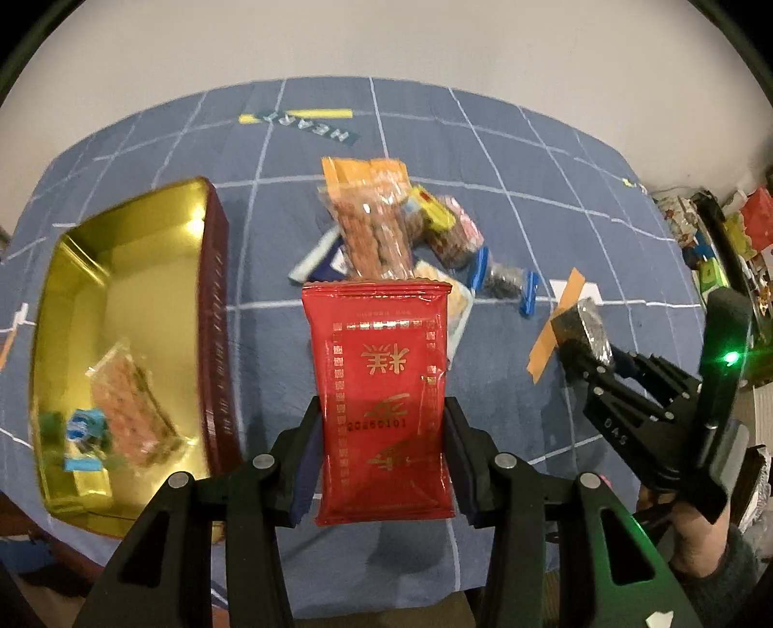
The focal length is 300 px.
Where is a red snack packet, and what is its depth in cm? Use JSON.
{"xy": [377, 336], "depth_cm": 10.8}
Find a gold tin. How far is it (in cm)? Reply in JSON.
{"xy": [140, 273], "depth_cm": 18.3}
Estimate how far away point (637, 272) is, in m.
0.274
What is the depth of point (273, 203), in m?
0.223
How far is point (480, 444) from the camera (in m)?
0.085
